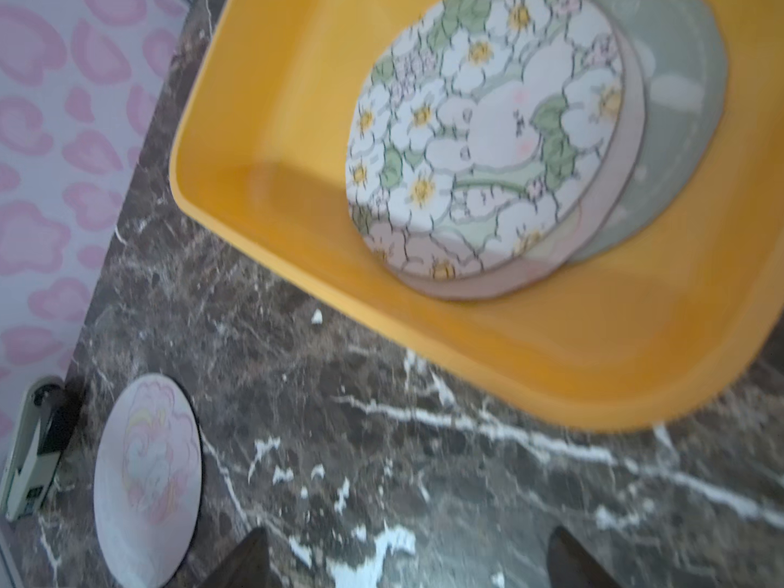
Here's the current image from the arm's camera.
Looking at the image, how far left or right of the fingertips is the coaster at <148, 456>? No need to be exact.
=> left: 10 in
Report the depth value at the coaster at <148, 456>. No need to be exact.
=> 14 in
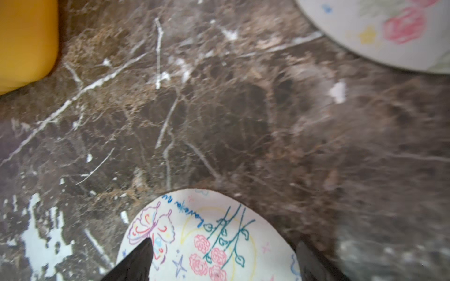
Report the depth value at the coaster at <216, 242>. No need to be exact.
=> 5 in
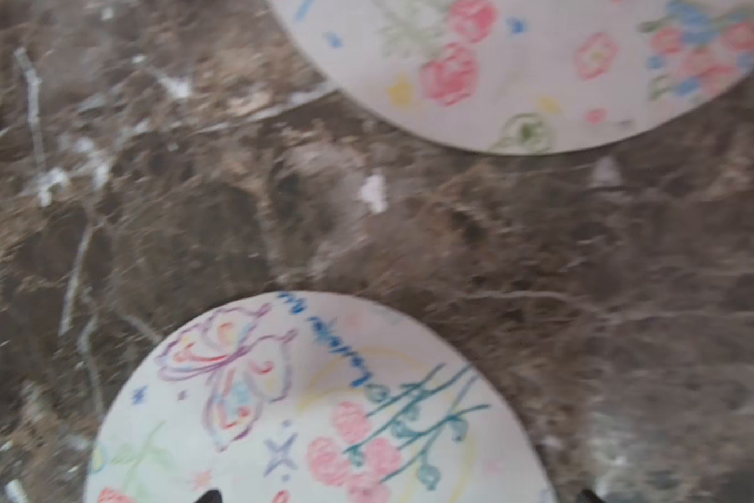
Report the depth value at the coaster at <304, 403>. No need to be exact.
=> 5 in
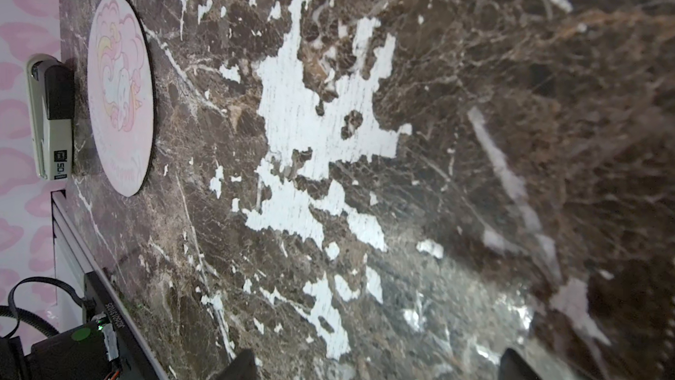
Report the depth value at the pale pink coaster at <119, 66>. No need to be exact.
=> 12 in
